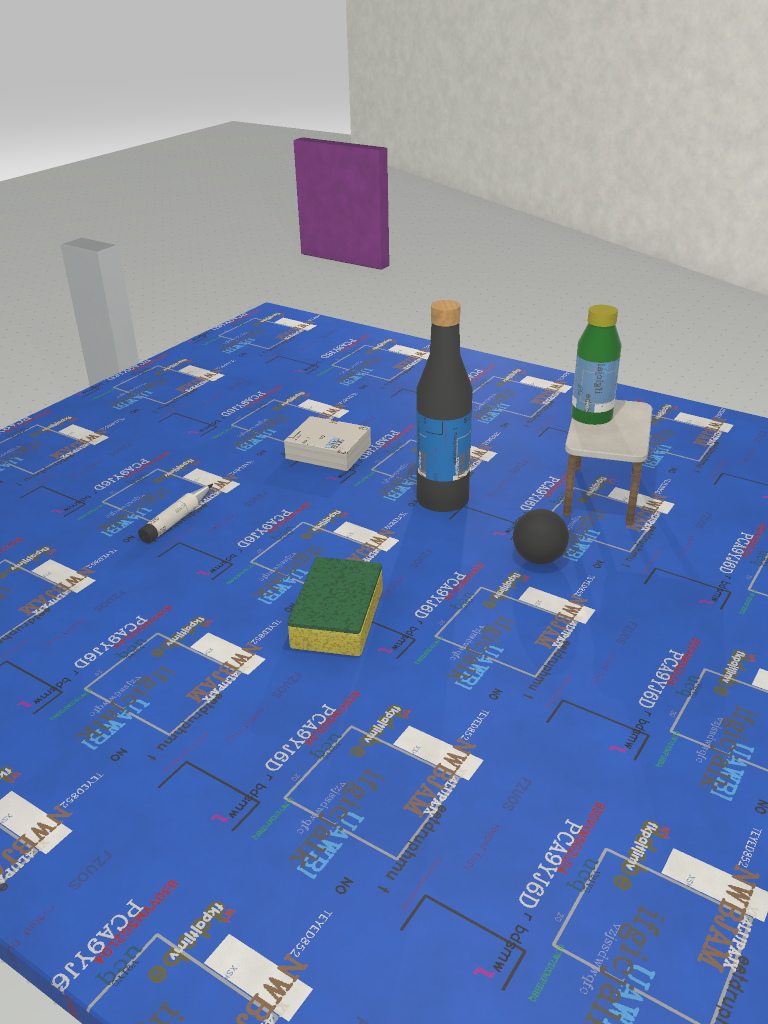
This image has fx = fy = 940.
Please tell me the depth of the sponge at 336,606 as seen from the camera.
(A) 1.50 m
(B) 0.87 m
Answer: (B) 0.87 m
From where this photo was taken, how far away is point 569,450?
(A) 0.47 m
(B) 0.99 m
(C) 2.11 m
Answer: (B) 0.99 m
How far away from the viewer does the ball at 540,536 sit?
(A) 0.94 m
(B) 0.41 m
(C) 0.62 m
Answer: (A) 0.94 m
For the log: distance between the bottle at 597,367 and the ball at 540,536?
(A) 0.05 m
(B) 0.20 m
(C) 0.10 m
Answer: (B) 0.20 m
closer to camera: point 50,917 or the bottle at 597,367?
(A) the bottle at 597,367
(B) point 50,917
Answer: (B) point 50,917
